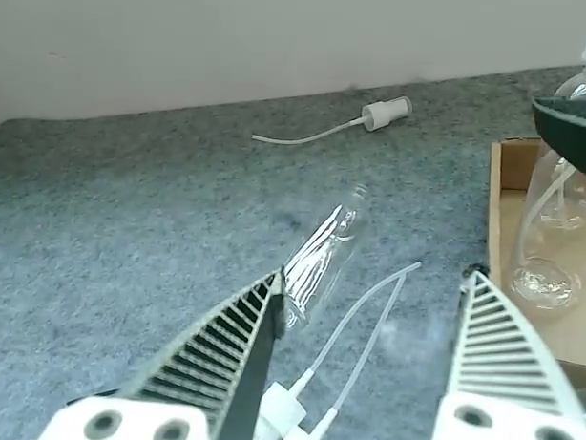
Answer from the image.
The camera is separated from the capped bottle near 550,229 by 273 mm.
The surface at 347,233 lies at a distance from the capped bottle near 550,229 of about 128 mm.
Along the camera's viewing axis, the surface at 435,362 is 228 mm out.
